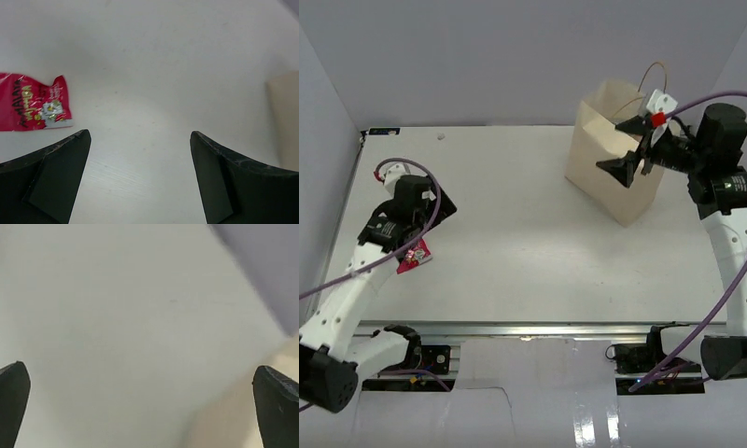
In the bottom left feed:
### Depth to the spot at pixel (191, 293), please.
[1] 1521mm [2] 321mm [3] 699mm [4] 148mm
[3]

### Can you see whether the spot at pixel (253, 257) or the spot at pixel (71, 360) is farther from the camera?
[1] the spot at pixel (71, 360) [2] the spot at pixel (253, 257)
[2]

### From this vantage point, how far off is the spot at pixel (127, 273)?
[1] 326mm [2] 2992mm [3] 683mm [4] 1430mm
[3]

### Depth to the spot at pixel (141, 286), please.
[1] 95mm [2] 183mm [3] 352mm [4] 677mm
[4]

